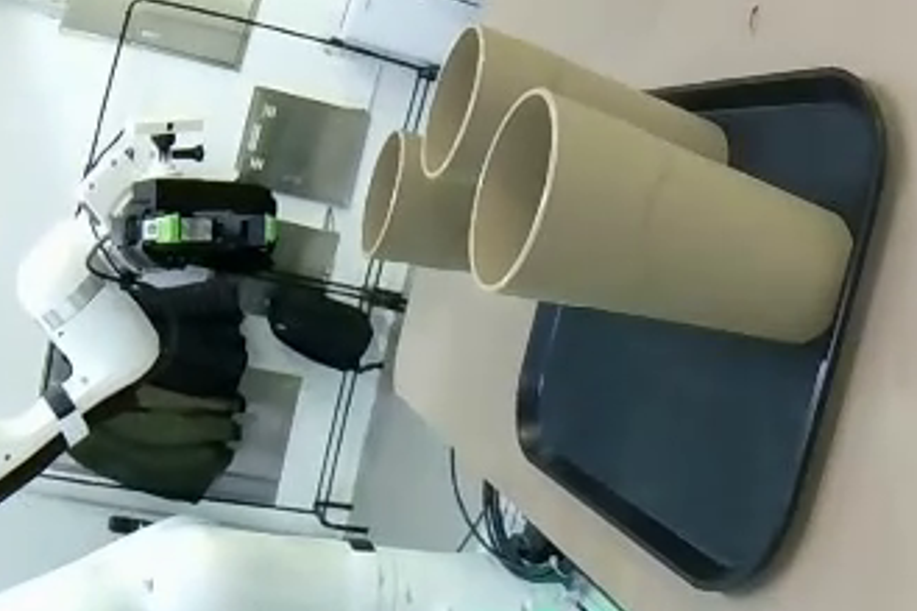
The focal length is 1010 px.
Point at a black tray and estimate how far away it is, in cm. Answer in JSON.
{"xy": [675, 431], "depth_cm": 56.0}
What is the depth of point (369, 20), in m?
3.836
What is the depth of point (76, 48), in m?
3.597
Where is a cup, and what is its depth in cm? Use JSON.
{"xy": [595, 213], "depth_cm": 37.7}
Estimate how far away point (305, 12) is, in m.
3.912
